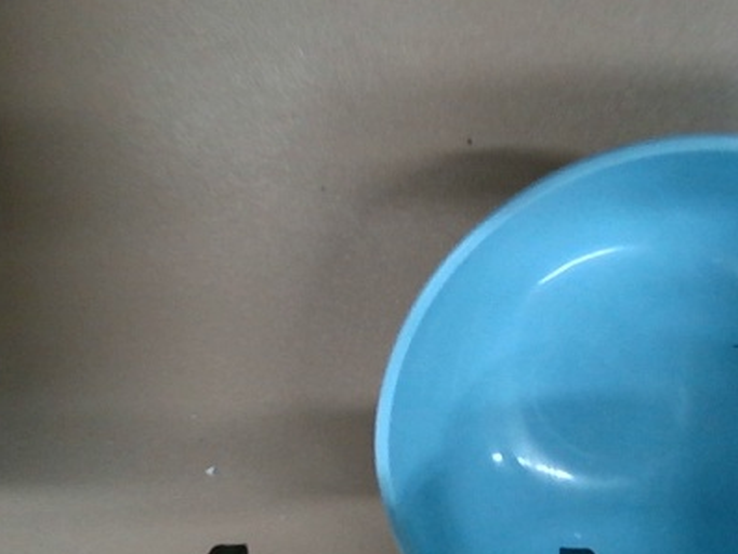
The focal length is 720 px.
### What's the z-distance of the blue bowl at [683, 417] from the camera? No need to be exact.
191 mm

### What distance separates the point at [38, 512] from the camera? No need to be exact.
223 mm

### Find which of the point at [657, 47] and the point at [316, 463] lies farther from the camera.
the point at [316, 463]

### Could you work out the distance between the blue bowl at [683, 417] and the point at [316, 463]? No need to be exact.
106 mm

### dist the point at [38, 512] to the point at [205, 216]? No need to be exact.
106 mm

